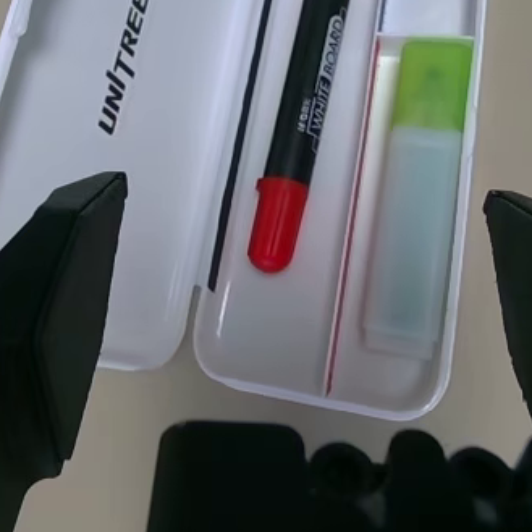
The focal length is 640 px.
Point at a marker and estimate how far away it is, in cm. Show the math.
Position in the image: (283, 186)
Edge pixels: (279, 112), (323, 122)
Span in the image = sqrt((323 - 279)^2 + (122 - 112)^2) = 45 px
True span: about 1.7 cm
Distance = focal length * true span / span in the image = 640 * 1.7 / 45 = 24.2 cm
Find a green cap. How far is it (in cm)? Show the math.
Position in the image: (437, 63)
Edge pixels: (397, 79), (468, 86)
Span in the image = sqrt((468 - 397)^2 + (86 - 79)^2) = 71 px
True span: about 2.6 cm
Distance = focal length * true span / span in the image = 640 * 2.6 / 71 = 23.4 cm
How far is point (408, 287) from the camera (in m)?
0.219
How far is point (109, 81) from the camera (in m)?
0.215
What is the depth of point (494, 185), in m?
0.227
